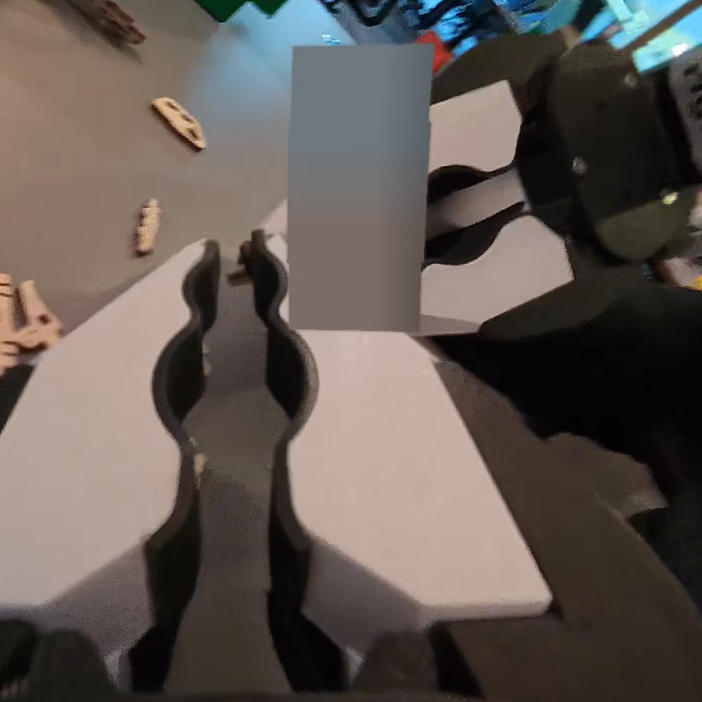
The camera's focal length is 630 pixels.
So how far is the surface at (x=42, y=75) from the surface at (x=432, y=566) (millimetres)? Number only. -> 246
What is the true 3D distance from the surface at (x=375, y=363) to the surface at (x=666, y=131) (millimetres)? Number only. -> 187
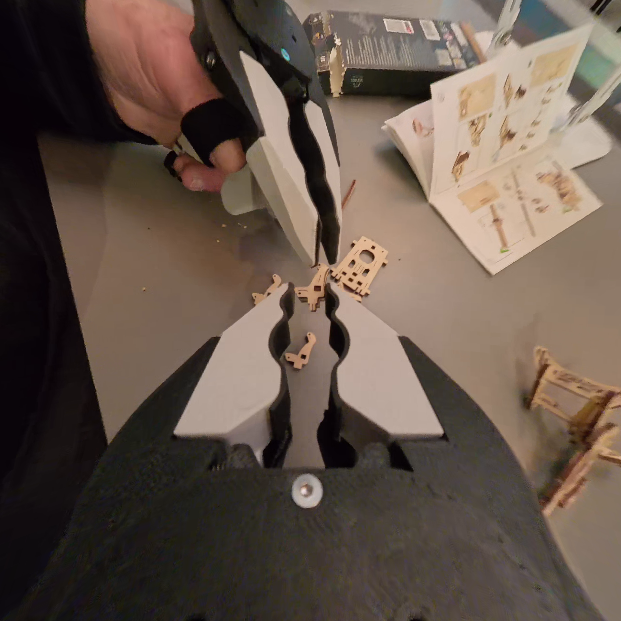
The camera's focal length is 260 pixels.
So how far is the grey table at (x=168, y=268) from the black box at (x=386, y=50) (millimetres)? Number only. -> 311
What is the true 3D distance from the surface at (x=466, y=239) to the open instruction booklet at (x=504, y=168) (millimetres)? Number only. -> 100
